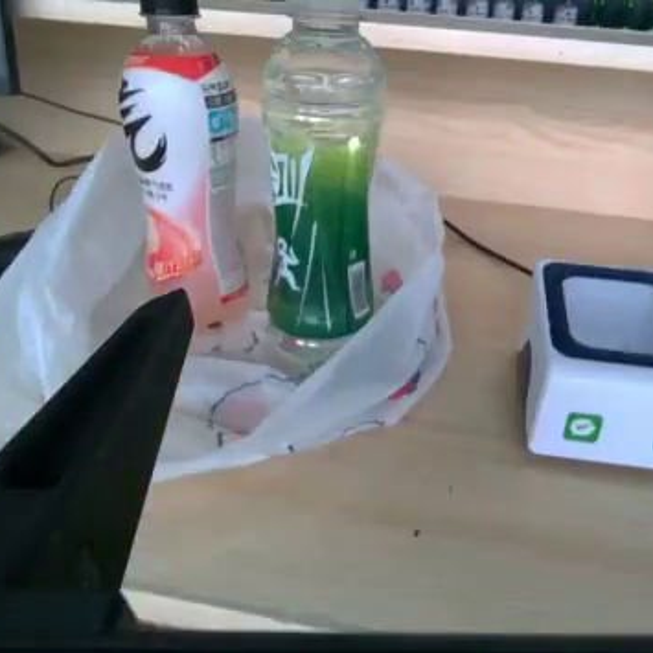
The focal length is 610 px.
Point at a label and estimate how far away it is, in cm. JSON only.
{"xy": [177, 94], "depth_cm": 32.9}
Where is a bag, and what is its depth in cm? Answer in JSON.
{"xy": [254, 429], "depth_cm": 32.9}
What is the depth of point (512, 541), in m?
0.298
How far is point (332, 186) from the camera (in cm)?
33.7
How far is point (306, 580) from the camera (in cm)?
27.3
